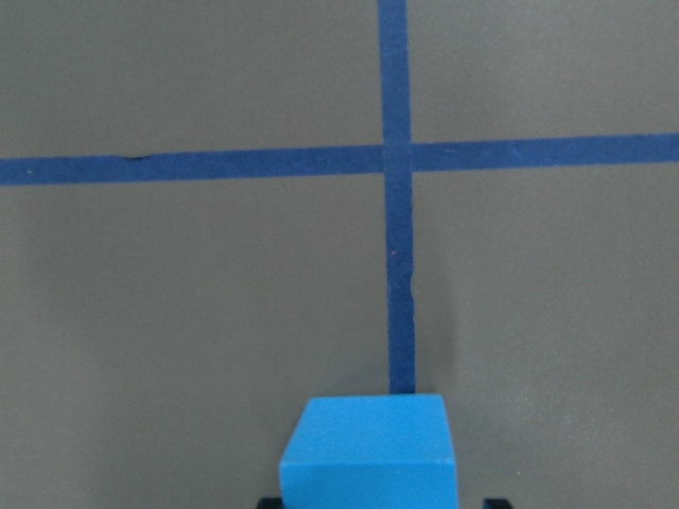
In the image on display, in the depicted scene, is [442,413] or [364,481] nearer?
[364,481]

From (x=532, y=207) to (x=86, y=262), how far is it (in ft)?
0.55

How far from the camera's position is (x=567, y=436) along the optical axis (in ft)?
0.61

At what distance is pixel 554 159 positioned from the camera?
17.4cm

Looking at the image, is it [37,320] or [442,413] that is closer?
[442,413]

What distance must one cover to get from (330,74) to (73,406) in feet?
0.53

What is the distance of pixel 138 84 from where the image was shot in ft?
0.58

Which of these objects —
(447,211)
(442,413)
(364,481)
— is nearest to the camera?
(364,481)

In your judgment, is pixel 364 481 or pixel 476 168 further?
pixel 476 168

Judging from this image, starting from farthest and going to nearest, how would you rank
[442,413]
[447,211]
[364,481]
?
1. [447,211]
2. [442,413]
3. [364,481]

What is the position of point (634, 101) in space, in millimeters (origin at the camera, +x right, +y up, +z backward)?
(103, 53, -170)

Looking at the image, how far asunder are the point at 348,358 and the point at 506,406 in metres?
0.06

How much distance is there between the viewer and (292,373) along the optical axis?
0.614ft

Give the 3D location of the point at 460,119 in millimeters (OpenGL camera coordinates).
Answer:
(43, 47, -174)

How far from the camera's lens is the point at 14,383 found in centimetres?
19.3

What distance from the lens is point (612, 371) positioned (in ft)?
0.59

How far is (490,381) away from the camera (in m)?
0.18

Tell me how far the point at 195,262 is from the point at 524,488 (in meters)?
0.15

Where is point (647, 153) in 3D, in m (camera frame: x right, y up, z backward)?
(0.109, 0.035, -0.172)

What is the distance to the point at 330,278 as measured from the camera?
18.2 cm

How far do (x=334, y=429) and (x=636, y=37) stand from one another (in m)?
0.17

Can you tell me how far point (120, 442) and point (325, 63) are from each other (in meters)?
0.17

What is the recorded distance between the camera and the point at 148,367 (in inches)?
7.45
